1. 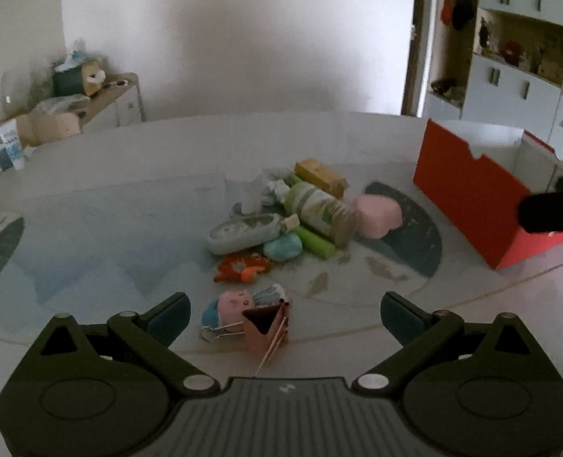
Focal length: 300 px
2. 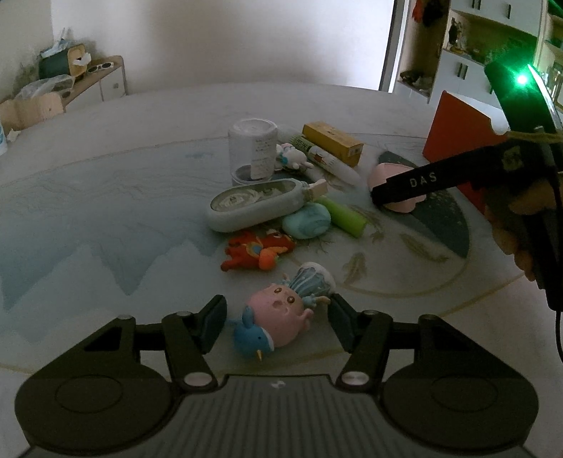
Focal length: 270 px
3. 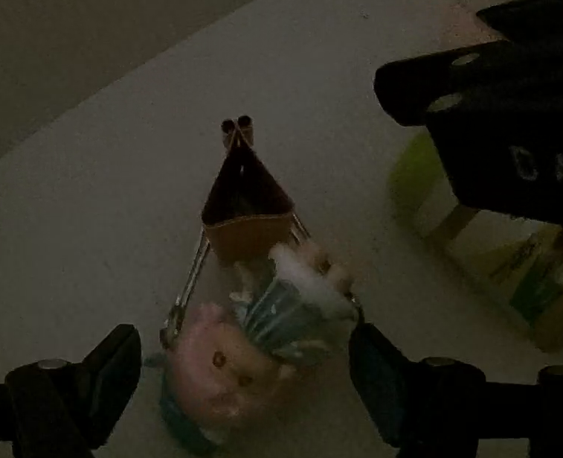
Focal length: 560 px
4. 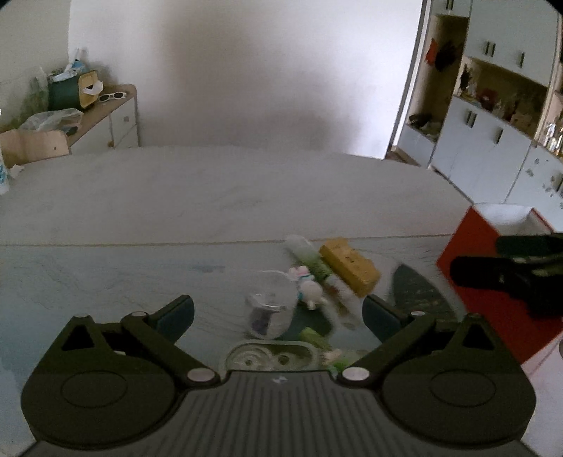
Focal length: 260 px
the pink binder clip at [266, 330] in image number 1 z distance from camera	0.193 meters
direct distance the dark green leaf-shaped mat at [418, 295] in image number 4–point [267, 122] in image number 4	1.008 meters
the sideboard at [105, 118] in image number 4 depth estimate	0.616 meters
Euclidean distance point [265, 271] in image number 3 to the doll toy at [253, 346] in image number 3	0.020 meters
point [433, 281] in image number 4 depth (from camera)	0.298 meters
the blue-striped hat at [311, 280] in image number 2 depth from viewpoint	0.143 meters
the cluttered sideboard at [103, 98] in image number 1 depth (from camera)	0.803 meters
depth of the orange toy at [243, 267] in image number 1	0.267 meters
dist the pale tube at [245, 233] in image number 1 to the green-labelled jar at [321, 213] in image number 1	0.077 meters
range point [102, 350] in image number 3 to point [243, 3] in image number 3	0.155 meters
